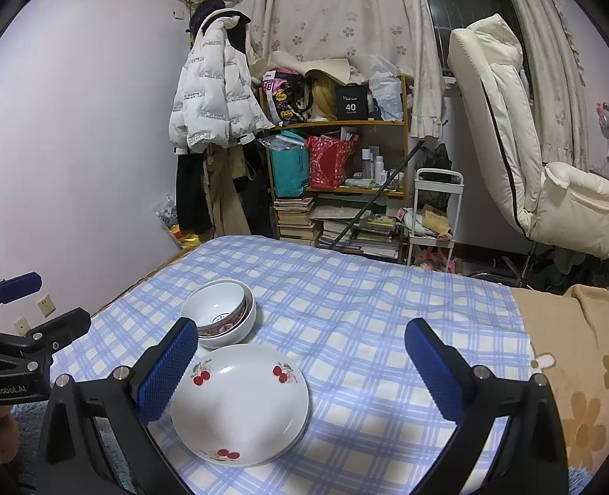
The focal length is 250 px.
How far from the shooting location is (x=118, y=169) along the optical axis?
38.34 inches

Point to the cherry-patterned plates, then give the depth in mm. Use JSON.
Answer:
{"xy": [243, 403], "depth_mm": 278}

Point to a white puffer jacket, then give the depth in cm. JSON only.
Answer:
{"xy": [215, 88], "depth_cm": 84.2}

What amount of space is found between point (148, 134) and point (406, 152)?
1341 millimetres

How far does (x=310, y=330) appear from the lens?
0.399m

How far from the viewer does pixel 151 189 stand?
1.175 m

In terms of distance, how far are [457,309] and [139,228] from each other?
4.746 ft

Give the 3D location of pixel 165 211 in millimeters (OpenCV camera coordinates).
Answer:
(-764, -197, 1198)

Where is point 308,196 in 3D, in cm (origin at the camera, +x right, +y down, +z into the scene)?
(2.3, -26.1, 125.4)

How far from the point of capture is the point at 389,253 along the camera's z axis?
1185 millimetres

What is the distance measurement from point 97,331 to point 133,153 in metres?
1.062

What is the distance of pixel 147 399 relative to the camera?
2.16 inches

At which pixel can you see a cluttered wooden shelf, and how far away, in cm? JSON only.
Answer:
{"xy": [342, 164], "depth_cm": 110.5}

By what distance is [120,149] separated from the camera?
955mm

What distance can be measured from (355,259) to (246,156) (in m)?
0.972

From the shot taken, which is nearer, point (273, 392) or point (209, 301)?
point (273, 392)

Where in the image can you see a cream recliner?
(522, 144)

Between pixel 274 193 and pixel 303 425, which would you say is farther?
pixel 274 193

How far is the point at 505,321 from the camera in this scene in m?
0.335

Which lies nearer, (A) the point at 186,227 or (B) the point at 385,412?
(B) the point at 385,412

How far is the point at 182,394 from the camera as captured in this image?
28.1cm
